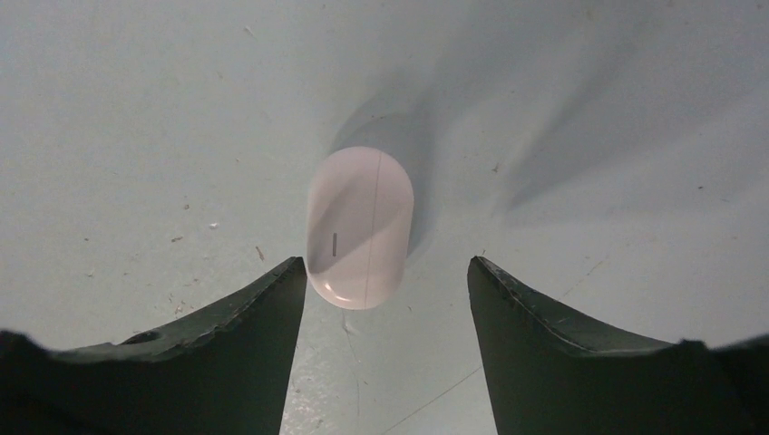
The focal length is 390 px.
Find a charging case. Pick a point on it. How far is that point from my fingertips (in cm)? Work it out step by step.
Where the fingertips would meet: pixel (386, 264), depth: about 14.9 cm
Charging case: pixel (360, 227), depth: about 14.1 cm
Forward = object depth - fingertip depth = 14.1 - 14.9 = -0.8 cm
Right of the fingertips: about -0.9 cm
Down from the fingertips: about -1.4 cm
Total distance = sqrt(forward^2 + right^2 + down^2) = sqrt((-0.8)^2 + (-0.9)^2 + (-1.4)^2) = 1.8 cm
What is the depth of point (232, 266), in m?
0.176
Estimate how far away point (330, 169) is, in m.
0.140
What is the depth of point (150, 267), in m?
0.178
